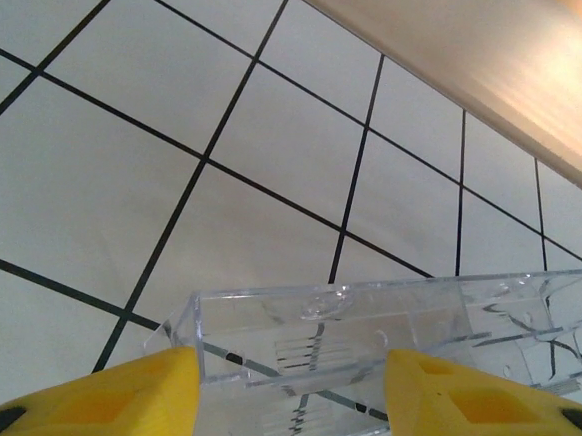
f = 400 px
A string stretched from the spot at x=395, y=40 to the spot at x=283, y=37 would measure 13 centimeters.
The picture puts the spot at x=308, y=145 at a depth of 28 centimeters.
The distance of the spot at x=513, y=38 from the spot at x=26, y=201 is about 40 centimeters.
